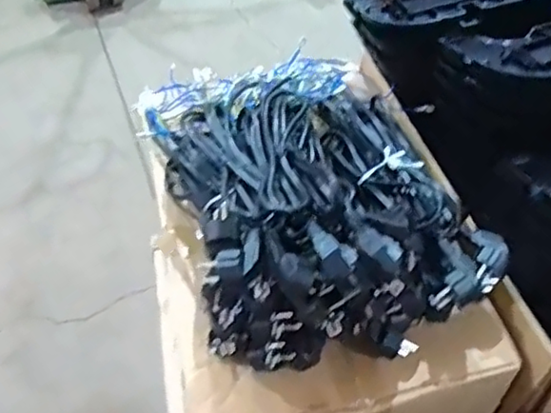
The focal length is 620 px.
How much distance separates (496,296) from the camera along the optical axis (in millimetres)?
673

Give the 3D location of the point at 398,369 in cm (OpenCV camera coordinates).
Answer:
(12.7, 16.8, 64.4)

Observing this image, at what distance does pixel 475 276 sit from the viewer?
0.638 metres

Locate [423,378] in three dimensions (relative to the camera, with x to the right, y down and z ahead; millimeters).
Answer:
(150, 174, 634)

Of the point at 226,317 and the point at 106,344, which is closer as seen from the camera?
the point at 226,317

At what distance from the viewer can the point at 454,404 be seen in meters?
0.665

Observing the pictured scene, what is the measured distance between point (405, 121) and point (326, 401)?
0.396 m

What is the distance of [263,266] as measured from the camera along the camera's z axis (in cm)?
56.3

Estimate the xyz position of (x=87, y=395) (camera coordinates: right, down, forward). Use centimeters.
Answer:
(-49.5, 49.6, 163.9)

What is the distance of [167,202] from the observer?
0.806m

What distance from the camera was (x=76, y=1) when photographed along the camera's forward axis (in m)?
2.706

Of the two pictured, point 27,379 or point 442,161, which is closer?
point 442,161

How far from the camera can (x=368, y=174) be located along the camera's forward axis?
74.8cm

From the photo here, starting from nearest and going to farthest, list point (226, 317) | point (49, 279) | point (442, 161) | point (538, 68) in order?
point (226, 317) → point (538, 68) → point (442, 161) → point (49, 279)

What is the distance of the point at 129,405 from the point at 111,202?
0.635 m

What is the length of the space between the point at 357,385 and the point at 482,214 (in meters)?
0.276

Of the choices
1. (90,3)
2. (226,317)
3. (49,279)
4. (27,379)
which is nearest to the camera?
(226,317)

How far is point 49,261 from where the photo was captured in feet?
6.068

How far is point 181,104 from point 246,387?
434mm

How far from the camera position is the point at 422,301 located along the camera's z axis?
0.632m

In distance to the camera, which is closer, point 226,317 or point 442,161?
point 226,317

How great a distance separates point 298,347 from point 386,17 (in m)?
0.455

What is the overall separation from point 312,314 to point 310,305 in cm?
1.1
